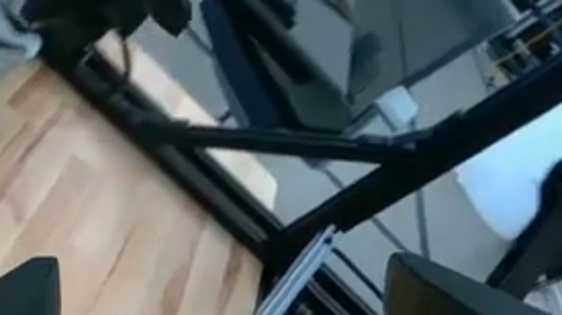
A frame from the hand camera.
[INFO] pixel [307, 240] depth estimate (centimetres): 81
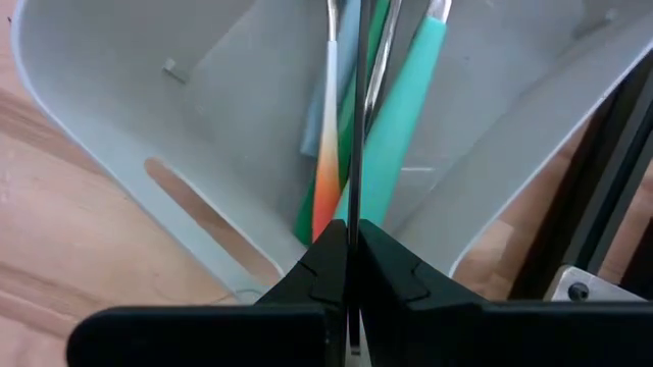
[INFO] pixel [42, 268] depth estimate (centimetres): 15
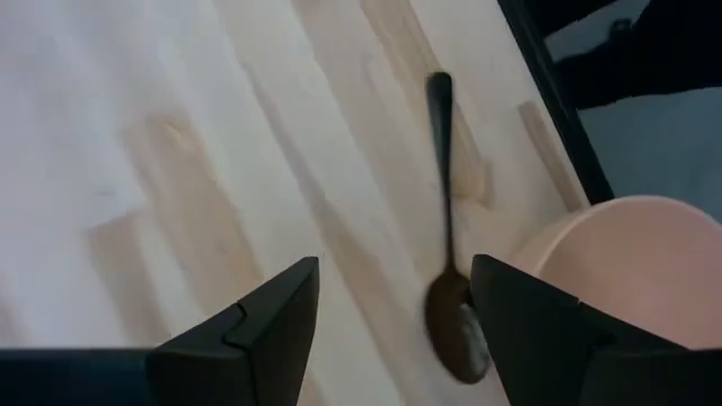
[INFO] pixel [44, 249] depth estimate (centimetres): 21
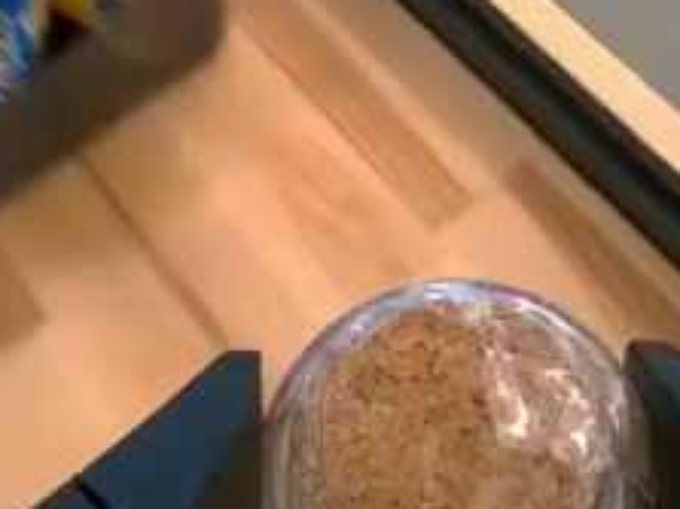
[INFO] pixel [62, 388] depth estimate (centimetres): 38
